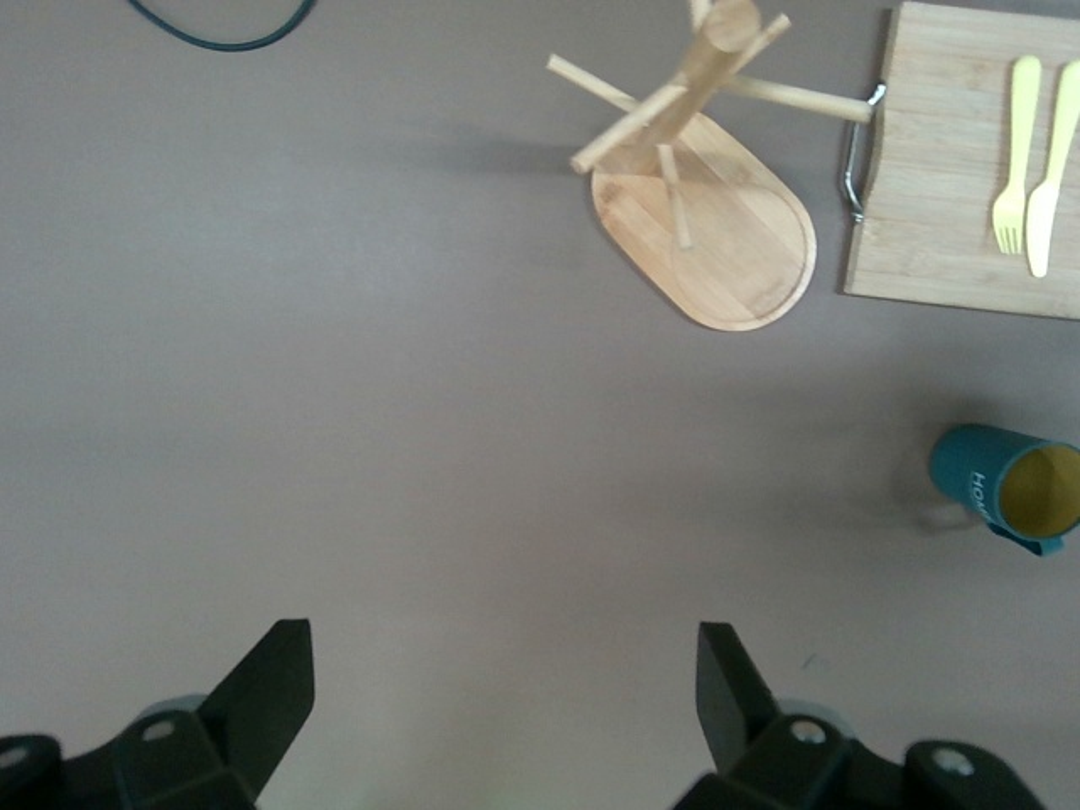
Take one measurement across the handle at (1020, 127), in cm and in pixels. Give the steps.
True size ≈ 10.0 cm
Opposite edges: (1014, 183), (1029, 56)
Apparent size = sqrt((1029 - 1014)^2 + (183 - 56)^2) = 128 px
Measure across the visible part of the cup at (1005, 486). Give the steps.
True size ≈ 8.2 cm
Opposite edges: (995, 532), (1017, 435)
Apparent size = sqrt((1017 - 995)^2 + (532 - 435)^2) = 99 px
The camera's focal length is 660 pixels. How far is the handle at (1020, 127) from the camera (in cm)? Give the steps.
Distance from the camera = focal length * true size / apparent size = 660 * 10.0 / 128 = 51.6 cm
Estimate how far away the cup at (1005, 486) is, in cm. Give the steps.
Distance from the camera = focal length * true size / apparent size = 660 * 8.2 / 99 = 54.7 cm
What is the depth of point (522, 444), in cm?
60.8
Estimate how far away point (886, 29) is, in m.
0.551
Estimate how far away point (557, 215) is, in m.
0.576
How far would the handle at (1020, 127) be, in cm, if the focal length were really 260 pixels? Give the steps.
Distance from the camera = focal length * true size / apparent size = 260 * 10.0 / 128 = 20.3 cm
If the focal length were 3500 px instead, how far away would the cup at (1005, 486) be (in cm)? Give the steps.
Distance from the camera = focal length * true size / apparent size = 3500 * 8.2 / 99 = 289.9 cm
